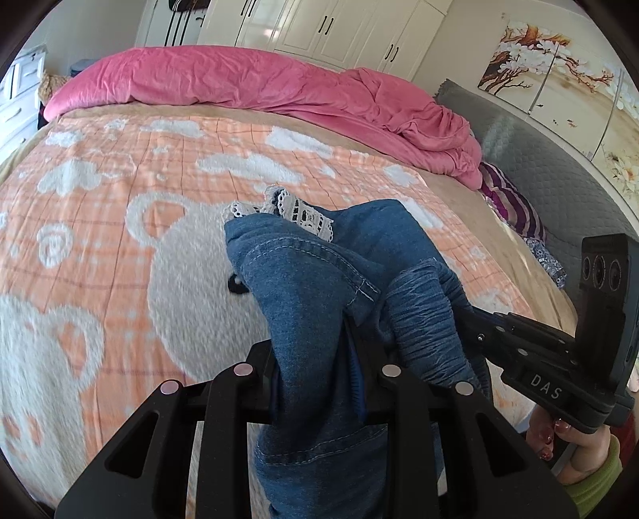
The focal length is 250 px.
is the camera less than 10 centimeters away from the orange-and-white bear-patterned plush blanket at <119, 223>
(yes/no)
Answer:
No
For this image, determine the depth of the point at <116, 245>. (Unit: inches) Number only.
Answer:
7.5
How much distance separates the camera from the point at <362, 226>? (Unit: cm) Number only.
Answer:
19.7
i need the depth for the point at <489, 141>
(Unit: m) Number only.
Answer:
1.206
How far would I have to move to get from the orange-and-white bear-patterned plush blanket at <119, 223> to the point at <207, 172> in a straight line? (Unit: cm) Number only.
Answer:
15.7
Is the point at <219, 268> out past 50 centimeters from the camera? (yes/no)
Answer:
No
